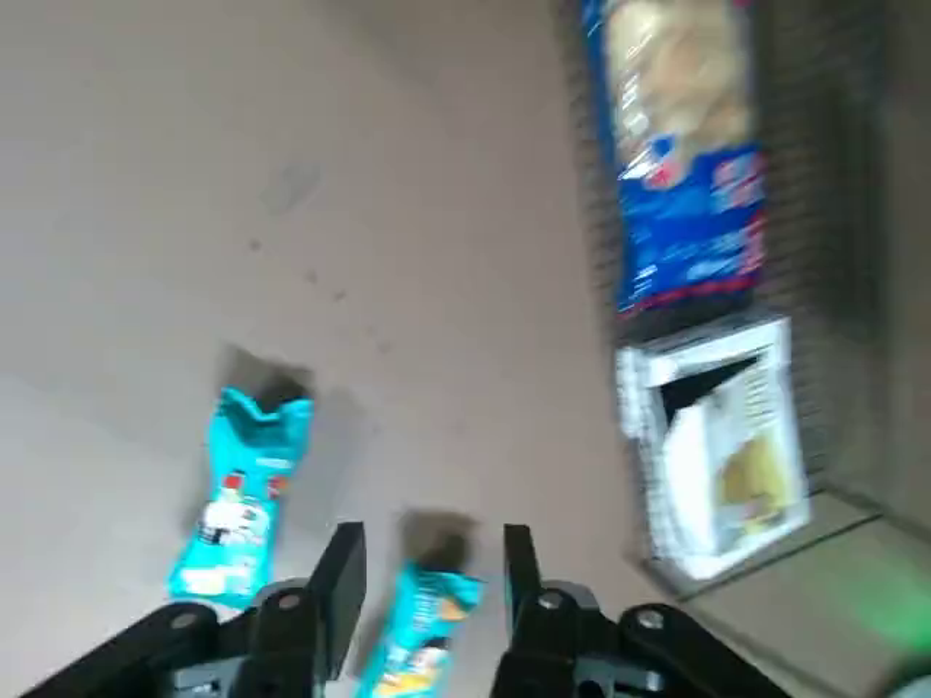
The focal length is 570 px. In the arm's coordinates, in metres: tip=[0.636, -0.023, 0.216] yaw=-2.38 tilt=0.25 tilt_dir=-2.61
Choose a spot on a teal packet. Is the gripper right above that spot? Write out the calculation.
Teal packet: pixel (409, 662)
Where the gripper would land: (375, 384)
Error right in the picture ≈ 0.011 m
Error up in the picture ≈ -0.175 m
Picture right, in the arm's axes = (cos(yaw), sin(yaw)) = (cos(-2.38), sin(-2.38)) = (-0.724, -0.690)
Picture up, in the arm's axes = (-sin(yaw), cos(yaw)) = (0.690, -0.724)
Move = error right × picture right + error up × picture up = 0.011 × (-0.724, -0.690) + (-0.175) × (0.690, -0.724) = (-0.129, 0.119) m
Target = tip + move = (0.636, -0.023) + (-0.129, 0.119) = (0.507, 0.096) m
Length of the move = √((-0.129)² + 0.119²) = 0.176 m
Lined up (within 0.02 m)? 0.176 ≥ 0.02, so no
